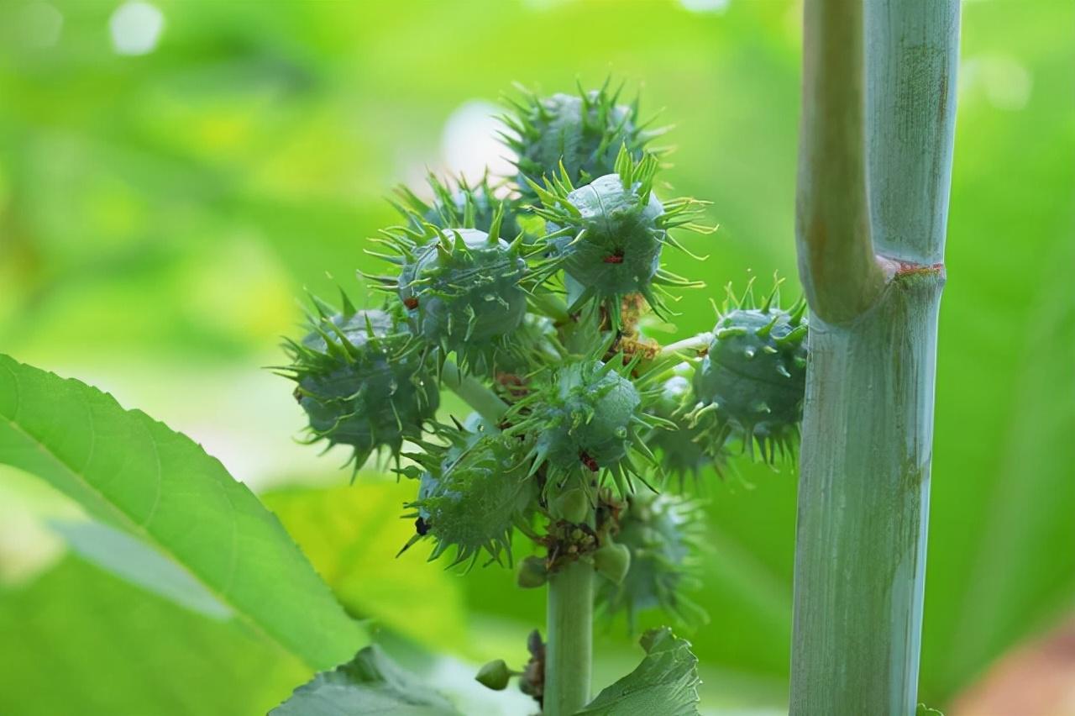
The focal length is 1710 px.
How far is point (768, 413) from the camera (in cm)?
27.2
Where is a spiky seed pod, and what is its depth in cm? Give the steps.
Position in the image: (614, 234)
Opposite edges: (564, 173), (659, 313)
Apparent size = √((659 − 564)² + (313 − 173)²) = 169 px
True size ≈ 2.6 cm
Depth = focal length × true size ÷ apparent size = 1710 × 2.6 ÷ 169 = 26.3 cm
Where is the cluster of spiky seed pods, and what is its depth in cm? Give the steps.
Position in the image: (553, 359)
Opposite edges: (458, 178), (694, 617)
Apparent size = √((694 − 458)² + (617 − 178)²) = 498 px
True size ≈ 8.1 cm
Depth = focal length × true size ÷ apparent size = 1710 × 8.1 ÷ 498 = 27.8 cm
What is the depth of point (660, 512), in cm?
31.3
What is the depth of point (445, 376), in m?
0.284
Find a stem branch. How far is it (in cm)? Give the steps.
Position in the image: (568, 639)
Opposite edges: (563, 715), (574, 561)
Apparent size = √((574 − 563)² + (715 − 561)²) = 154 px
True size ≈ 2.6 cm
Depth = focal length × true size ÷ apparent size = 1710 × 2.6 ÷ 154 = 28.9 cm
